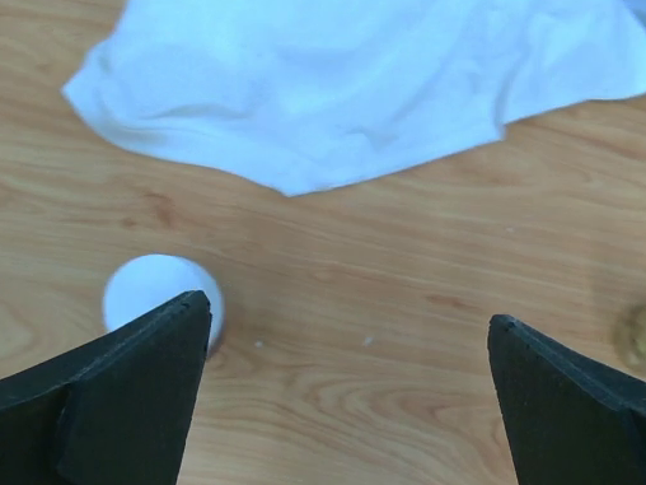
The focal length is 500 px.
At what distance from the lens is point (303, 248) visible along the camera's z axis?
307 mm

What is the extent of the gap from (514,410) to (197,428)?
19.6 cm

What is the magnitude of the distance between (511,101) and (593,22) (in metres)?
0.077

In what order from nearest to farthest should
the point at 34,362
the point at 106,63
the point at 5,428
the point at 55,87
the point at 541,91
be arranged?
the point at 5,428 < the point at 34,362 < the point at 106,63 < the point at 55,87 < the point at 541,91

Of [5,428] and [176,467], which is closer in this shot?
[5,428]

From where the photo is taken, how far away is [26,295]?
27.5 centimetres

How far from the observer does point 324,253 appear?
1.011 ft

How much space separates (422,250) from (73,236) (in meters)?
0.209

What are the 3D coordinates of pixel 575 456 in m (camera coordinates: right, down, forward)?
(0.046, 0.039, 0.087)

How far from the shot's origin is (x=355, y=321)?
29.9 cm

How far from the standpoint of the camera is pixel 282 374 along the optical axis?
28.4cm

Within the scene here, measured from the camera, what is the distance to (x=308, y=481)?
26.9 centimetres

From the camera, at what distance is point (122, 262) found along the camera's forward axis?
28.8 cm

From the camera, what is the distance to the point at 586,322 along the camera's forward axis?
32.3cm

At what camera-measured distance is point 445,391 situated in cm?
29.5

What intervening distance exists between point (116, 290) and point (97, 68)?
0.165 m

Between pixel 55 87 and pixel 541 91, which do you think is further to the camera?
pixel 541 91

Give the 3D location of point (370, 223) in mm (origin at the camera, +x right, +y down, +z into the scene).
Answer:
(31, -12, 319)

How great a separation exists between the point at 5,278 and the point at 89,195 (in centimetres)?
6.3

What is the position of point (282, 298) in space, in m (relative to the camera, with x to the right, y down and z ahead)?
(-0.023, 0.033, 0.296)

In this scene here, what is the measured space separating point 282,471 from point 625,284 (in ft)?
0.859

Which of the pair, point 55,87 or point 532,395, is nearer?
point 532,395

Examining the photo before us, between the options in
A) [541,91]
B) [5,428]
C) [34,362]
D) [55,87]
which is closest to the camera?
[5,428]
